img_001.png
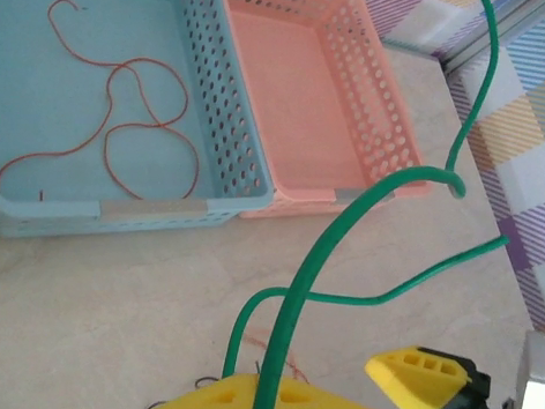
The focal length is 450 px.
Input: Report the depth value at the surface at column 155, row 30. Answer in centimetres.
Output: 48.3 centimetres
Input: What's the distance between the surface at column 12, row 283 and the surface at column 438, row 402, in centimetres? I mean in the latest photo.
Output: 31.1 centimetres
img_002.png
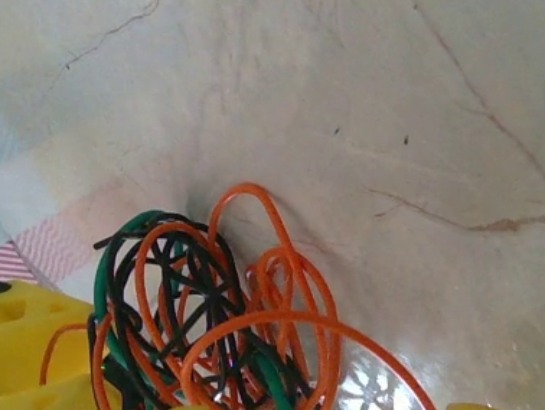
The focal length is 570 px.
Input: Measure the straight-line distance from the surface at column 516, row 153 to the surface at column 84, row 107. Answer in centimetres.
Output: 14.3 centimetres
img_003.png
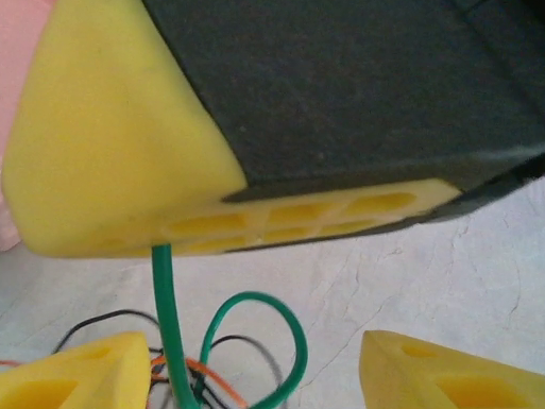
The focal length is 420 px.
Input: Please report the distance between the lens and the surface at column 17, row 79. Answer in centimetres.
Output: 28.4 centimetres
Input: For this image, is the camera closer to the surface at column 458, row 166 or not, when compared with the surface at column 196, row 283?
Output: Yes
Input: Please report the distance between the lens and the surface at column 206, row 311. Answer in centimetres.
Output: 24.5 centimetres
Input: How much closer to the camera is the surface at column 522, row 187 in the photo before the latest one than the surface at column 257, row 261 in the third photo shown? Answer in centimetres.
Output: 21.6 centimetres
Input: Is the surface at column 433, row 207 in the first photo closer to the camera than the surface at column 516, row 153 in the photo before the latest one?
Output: No
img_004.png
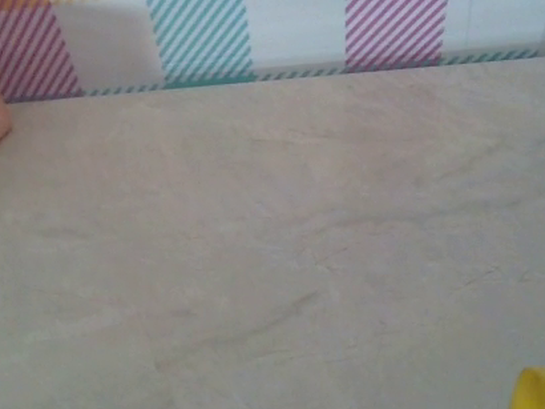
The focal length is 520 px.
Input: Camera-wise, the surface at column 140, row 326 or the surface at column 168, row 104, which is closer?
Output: The surface at column 140, row 326
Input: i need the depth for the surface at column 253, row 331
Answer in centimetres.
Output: 27.8 centimetres
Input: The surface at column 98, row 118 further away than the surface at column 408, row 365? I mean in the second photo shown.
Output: Yes
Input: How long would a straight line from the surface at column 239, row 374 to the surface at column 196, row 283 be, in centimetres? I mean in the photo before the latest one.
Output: 5.8 centimetres
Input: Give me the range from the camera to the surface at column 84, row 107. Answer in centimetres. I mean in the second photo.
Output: 17.5 centimetres
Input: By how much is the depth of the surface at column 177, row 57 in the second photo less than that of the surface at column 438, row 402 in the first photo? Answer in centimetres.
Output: 18.2 centimetres
